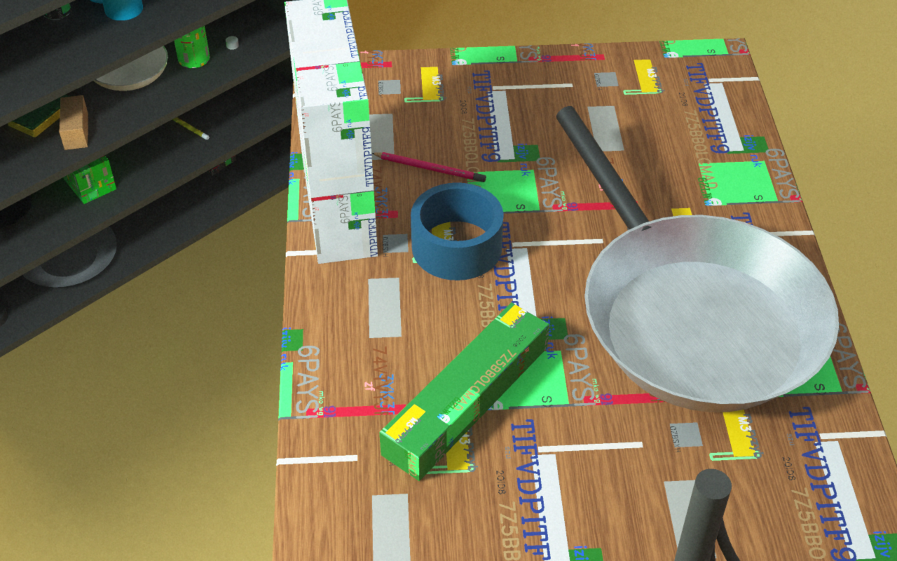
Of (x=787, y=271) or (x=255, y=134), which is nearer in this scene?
(x=787, y=271)

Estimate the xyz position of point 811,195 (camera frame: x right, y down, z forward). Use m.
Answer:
(0.781, -0.182, 2.685)

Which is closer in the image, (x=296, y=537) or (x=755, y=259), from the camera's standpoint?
(x=296, y=537)

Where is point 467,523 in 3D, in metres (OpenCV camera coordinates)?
(0.017, 0.210, 1.081)

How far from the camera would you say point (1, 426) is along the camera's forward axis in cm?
227.5

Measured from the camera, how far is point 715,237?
4.185ft

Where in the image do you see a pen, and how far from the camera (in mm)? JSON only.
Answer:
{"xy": [431, 166], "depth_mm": 1379}

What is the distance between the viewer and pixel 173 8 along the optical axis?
228.7 centimetres

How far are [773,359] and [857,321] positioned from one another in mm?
1339

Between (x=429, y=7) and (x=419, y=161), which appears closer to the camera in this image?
(x=419, y=161)

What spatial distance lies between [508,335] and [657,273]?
0.194 m

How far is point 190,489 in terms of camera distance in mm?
2184

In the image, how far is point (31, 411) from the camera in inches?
90.46

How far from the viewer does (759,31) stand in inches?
121.25

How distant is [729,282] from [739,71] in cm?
35.4

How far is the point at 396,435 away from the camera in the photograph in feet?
3.603

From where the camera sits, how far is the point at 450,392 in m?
1.131

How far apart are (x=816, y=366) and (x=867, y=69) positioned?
203.3 centimetres
